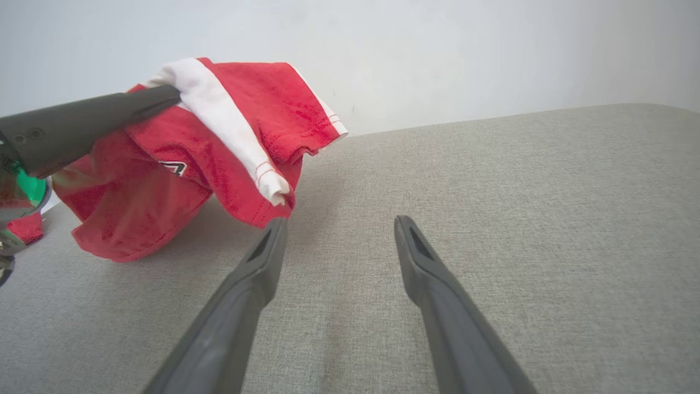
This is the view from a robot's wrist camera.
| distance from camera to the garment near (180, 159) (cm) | 16 |
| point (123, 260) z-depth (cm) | 24 |
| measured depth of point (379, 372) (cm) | 14 |
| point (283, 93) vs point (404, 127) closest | point (283, 93) |
